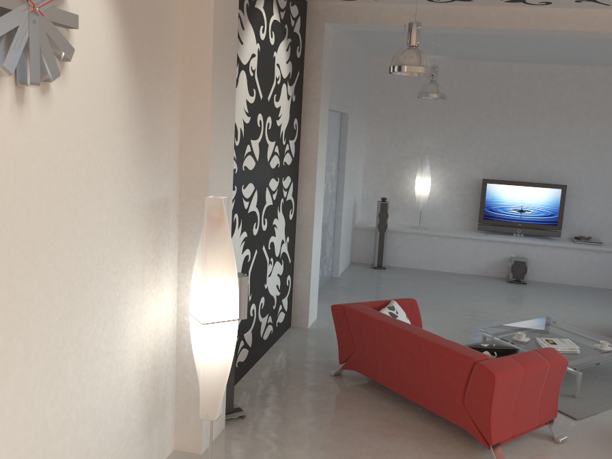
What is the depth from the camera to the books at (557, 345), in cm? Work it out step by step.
Opposite edges: (538, 344), (578, 346)
Physical span across the line of sight ≈ 39.2 cm
Span in pixels = sqrt((578 - 538)^2 + (346 - 344)^2) = 40 px
Focal length ≈ 610 px
Distance from the camera = focal length * physical span / span in pixels = 610 * 39.2 / 40 = 597.8 cm
